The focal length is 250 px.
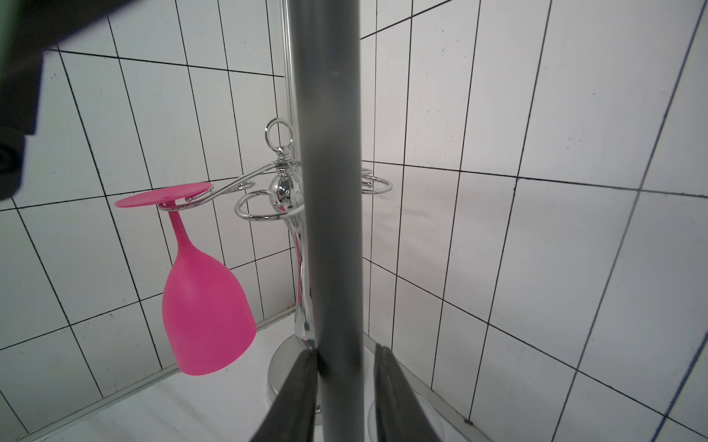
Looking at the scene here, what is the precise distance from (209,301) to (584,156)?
0.35 m

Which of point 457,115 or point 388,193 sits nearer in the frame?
point 457,115

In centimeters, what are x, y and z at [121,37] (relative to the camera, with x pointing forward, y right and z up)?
(33.0, -29.8, 23.0)

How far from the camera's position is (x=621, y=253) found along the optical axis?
0.19 meters

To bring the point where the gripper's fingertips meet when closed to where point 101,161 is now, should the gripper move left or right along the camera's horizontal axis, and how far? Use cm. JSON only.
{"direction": "left", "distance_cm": 34.1}

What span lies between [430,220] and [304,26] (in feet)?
0.96

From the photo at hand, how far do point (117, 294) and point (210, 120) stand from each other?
301 mm

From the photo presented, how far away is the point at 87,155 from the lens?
1.102 ft

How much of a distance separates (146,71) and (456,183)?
1.472 ft

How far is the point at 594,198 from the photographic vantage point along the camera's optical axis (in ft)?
0.66

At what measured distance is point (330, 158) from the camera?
0.07 m

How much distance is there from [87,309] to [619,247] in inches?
25.24

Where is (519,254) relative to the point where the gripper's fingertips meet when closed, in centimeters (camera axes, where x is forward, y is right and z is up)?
(15.6, 17.7, 1.9)

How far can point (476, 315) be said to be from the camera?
29.9 cm

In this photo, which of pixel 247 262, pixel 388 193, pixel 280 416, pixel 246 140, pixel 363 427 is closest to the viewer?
pixel 280 416

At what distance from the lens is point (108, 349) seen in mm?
403

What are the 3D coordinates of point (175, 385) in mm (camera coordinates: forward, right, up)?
(382, -261, -237)

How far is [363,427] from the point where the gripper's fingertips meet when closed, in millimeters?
27

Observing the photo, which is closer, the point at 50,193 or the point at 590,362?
the point at 590,362

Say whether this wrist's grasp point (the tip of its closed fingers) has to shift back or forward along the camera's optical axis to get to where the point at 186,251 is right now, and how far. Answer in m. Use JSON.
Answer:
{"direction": "forward", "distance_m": 0.148}

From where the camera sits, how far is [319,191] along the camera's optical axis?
73 millimetres

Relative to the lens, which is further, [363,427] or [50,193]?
[50,193]

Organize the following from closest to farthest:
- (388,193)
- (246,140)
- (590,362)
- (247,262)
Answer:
(590,362) < (388,193) < (246,140) < (247,262)

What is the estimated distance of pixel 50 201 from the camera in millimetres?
325

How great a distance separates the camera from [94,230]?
358 millimetres

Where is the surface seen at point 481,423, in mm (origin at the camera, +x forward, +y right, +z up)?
(321, 179, -245)

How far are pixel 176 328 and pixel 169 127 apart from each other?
0.974 feet
